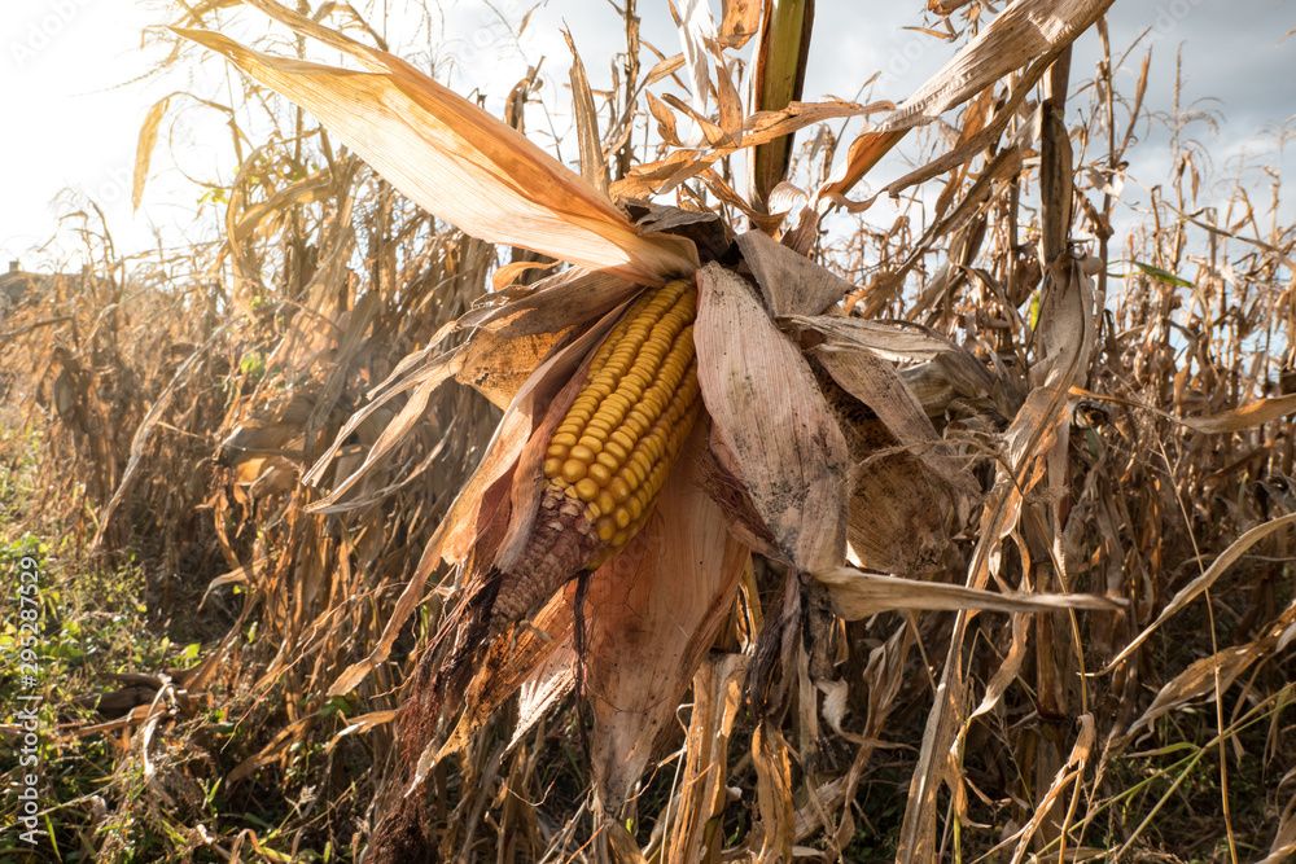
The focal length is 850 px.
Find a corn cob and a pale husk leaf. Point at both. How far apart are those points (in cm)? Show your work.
Corn cob: at (612, 448), depth ≈ 34.1 cm
Pale husk leaf: at (655, 622), depth ≈ 39.2 cm
Difference across the image ≈ 8.3 cm
Depth difference = 39.2 - 34.1 = 5.1 cm
Total distance = sqrt(difference across the image^2 + depth difference^2) = sqrt(8.3^2 + 5.1^2) = 9.7 cm
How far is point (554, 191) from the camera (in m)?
0.389
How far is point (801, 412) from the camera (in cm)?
34.3
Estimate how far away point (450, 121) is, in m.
0.377
